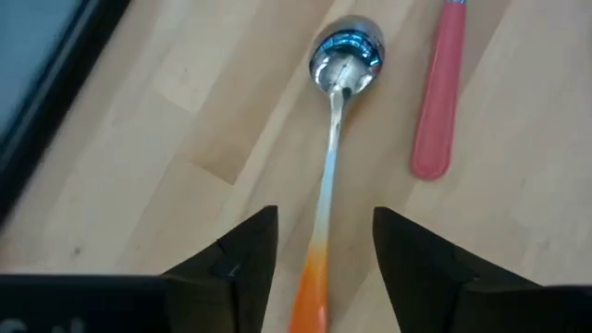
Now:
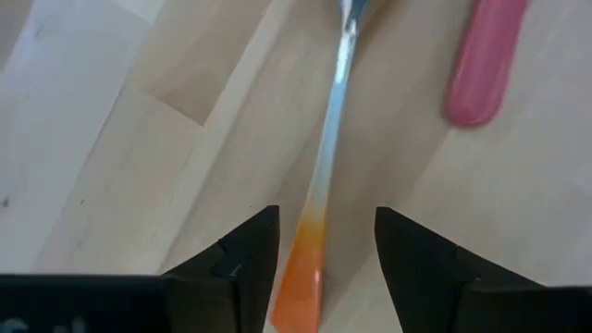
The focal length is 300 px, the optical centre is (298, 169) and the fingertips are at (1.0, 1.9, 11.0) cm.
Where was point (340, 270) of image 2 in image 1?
[342, 294]
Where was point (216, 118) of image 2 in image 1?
[244, 179]
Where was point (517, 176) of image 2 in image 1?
[472, 215]
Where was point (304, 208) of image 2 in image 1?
[312, 246]
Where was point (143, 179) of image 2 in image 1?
[185, 229]
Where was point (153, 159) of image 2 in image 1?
[193, 212]
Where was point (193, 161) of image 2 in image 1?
[225, 212]
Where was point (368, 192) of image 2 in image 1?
[359, 233]
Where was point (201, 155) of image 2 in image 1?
[231, 208]
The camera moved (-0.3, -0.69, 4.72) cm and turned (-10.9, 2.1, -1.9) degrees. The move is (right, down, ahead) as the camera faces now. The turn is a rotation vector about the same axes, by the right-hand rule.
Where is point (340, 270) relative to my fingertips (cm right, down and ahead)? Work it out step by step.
Same point in image 1: (342, 294)
Lens distortion: small
Corrected for the turn = (342, 294) rotated by (10.9, -2.1, 1.9) degrees = (326, 232)
Parallax in y = 232 − 270 = -38 px
Pixels from centre = 232 − 169 = 63 px
Depth = (focal length × move down − pixels from centre × move ahead) ÷ parallax = (300 × (-0.69) − 63 × 4.72) ÷ (-38) = (-207 − 297.36) ÷ (-38) = -504.36 ÷ (-38) = 13.3 cm
Right of the camera = (x − centre x) × depth ÷ focal length = (340 − 298) × 13.3 ÷ 300 = 1.9 cm
Down from the camera = (y − centre y) × depth ÷ focal length = (270 − 169) × 13.3 ÷ 300 = 4.5 cm
From the fingertips = (right, down, depth) − fingertips = (1.9, 4.5, 13.3) − (1.0, 1.9, 11.0) = (0.9, 2.6, 2.3) cm
If I closed now, would that point be between the fingertips? no
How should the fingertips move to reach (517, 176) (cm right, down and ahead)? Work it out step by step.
Same point in image 1: (472, 215)
Lens distortion: small
Corrected for the turn = (472, 215) rotated by (10.9, -2.1, 1.9) degrees = (455, 163)
Parallax in x = 455 − 517 = -62 px
Pixels from centre = 455 − 298 = 157 px
Depth = (focal length × move right − pixels from centre × move ahead) ÷ parallax = (300 × (-0.3) − 157 × 4.72) ÷ (-62) = (-90 − 741.04) ÷ (-62) = -831.04 ÷ (-62) = 13.4 cm
Right of the camera = (x − centre x) × depth ÷ focal length = (517 − 298) × 13.4 ÷ 300 = 9.8 cm
Down from the camera = (y − centre y) × depth ÷ focal length = (176 − 169) × 13.4 ÷ 300 = 0.3 cm
From the fingertips = (right, down, depth) − fingertips = (9.8, 0.3, 13.4) − (1.0, 1.9, 11.0) = (8.8, -1.6, 2.4) cm
If I closed now, would that point be between the fingertips? no
